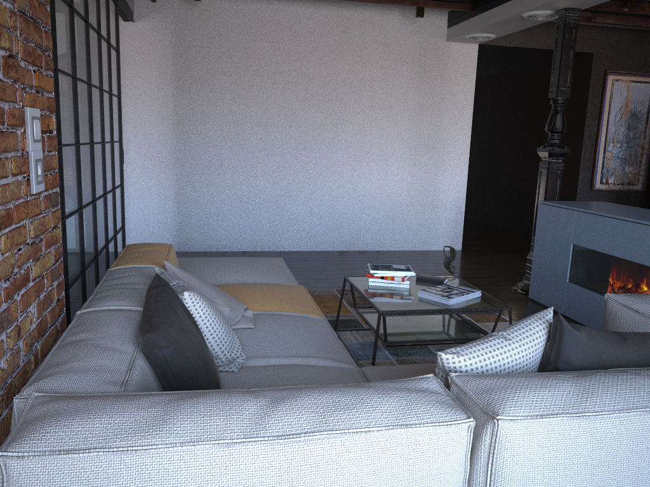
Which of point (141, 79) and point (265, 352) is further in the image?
point (141, 79)

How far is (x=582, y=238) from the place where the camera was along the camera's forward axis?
13.5ft

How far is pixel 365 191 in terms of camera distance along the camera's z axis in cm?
652

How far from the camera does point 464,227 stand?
8837mm

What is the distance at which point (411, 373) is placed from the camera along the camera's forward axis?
2.20 metres

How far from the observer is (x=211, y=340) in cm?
207

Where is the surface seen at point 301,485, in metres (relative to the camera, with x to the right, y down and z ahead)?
(-0.05, 0.51, 1.21)

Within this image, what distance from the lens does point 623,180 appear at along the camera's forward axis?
7.13 meters

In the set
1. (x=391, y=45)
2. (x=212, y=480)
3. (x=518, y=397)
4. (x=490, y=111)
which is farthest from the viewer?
(x=490, y=111)

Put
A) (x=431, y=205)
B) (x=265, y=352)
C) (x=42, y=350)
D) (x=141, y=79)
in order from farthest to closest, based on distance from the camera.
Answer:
1. (x=431, y=205)
2. (x=141, y=79)
3. (x=265, y=352)
4. (x=42, y=350)

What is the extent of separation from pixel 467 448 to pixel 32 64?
65.8 inches

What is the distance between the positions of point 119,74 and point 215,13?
4.98 feet

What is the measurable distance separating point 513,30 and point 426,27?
106cm

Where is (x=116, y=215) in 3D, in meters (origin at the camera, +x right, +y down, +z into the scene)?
(-1.71, -0.26, 4.61)

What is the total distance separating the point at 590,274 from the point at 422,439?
3248 millimetres

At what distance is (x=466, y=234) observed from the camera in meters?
8.09

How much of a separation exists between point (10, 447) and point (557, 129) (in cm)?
467

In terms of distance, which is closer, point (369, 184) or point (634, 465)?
point (634, 465)

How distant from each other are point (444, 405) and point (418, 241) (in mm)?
5511

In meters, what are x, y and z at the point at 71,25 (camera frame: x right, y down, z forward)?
(-1.41, -1.23, 3.13)

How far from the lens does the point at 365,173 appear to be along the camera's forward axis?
255 inches

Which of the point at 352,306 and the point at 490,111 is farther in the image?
the point at 490,111

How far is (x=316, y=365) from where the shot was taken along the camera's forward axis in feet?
7.33
